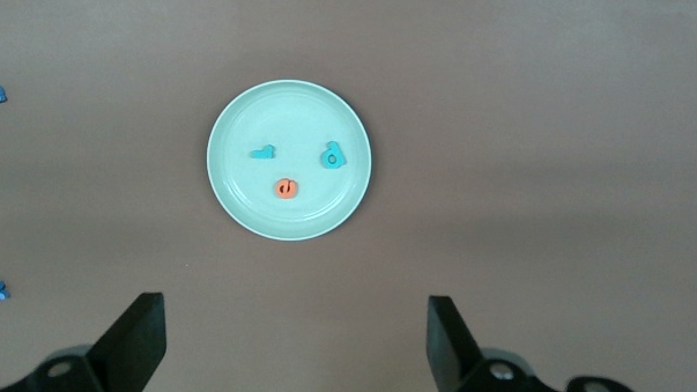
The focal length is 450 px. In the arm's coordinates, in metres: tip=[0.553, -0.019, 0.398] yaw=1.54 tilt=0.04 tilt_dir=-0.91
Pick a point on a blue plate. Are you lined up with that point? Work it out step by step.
Blue plate: pixel (289, 149)
Where the gripper would land: (328, 145)
Gap right in the picture ≈ -0.049 m
Gap up in the picture ≈ -0.006 m
Picture right, in the arm's axes = (cos(yaw), sin(yaw)) = (cos(1.54), sin(1.54)) = (0.031, 1.000)
Picture up, in the arm's axes = (-sin(yaw), cos(yaw)) = (-1.000, 0.031)
Move = gap right × picture right + gap up × picture up = -0.049 × (0.031, 1.000) + (-0.006) × (-1.000, 0.031) = (0.004, -0.049) m
Target = tip + move = (0.553, -0.019) + (0.004, -0.049) = (0.557, -0.068) m
Distance to move = √(0.004² + (-0.049)²) = 0.049 m
Lined up (within 0.02 m)? 0.049 ≥ 0.02, so no
